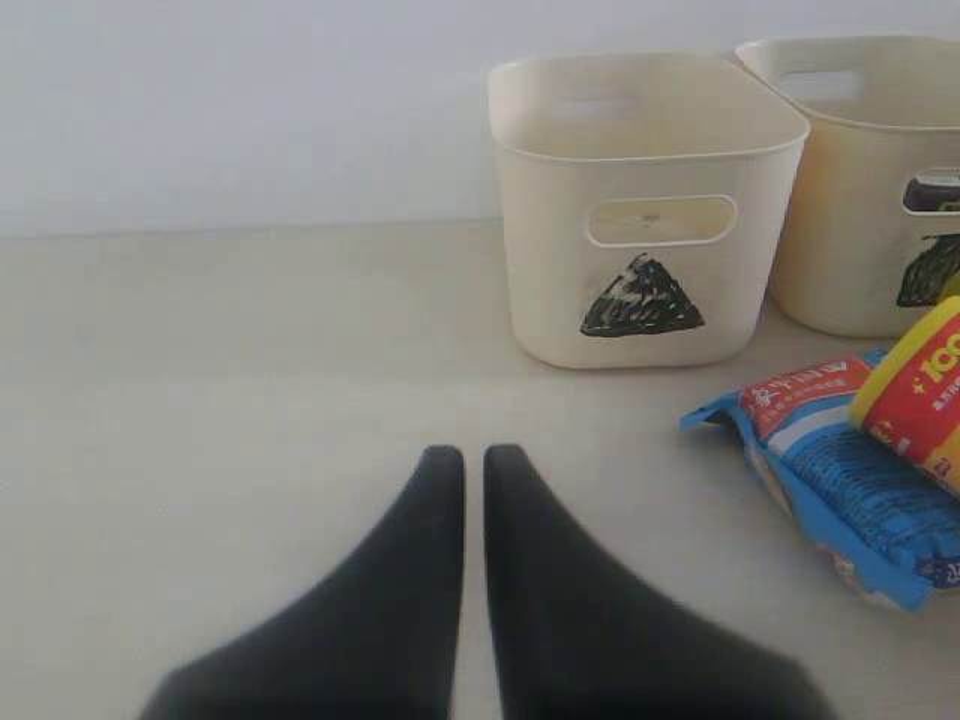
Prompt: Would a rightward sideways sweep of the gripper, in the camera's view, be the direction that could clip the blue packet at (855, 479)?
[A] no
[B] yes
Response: [B] yes

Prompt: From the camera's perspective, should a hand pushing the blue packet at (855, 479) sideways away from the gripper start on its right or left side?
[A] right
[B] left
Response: [B] left

